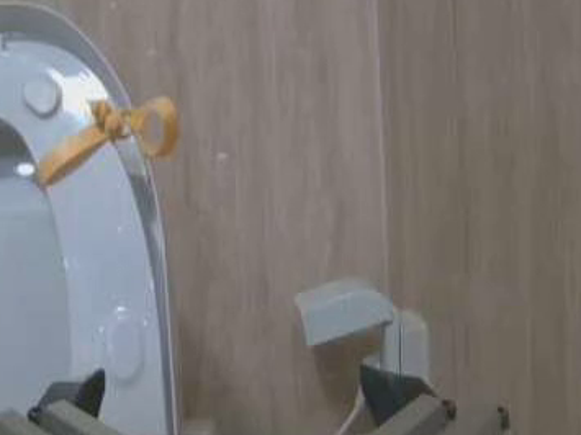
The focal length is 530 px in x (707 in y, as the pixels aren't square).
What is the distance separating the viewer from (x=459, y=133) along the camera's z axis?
26.09 inches

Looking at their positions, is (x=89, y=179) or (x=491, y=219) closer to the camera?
(x=89, y=179)

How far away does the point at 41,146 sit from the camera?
1.579 ft

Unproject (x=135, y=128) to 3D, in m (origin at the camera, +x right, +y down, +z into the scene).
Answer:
(-0.148, -0.063, 0.488)

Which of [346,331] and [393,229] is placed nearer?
[346,331]

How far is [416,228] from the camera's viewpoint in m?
0.78

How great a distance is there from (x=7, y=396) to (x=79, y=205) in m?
0.16

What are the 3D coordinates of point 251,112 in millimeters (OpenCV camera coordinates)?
(-62, -118, 793)

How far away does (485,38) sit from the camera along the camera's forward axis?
595 mm

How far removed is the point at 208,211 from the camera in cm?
77.5

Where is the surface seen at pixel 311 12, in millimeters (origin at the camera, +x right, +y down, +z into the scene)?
(28, -232, 815)

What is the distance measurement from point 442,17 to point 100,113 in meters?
0.45

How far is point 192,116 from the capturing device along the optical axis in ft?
2.57

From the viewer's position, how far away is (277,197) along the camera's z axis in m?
0.79

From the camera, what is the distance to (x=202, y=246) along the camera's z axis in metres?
0.77

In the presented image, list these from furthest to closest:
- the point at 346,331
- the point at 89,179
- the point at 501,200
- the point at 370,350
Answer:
the point at 370,350
the point at 346,331
the point at 501,200
the point at 89,179

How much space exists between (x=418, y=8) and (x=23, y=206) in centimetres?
54.9

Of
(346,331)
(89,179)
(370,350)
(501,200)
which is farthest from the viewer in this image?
(370,350)

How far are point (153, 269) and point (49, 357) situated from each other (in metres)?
0.13

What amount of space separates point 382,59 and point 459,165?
0.701ft

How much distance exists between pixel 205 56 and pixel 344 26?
21.1 cm

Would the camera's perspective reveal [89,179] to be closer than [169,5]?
Yes

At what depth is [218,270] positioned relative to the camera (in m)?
0.77
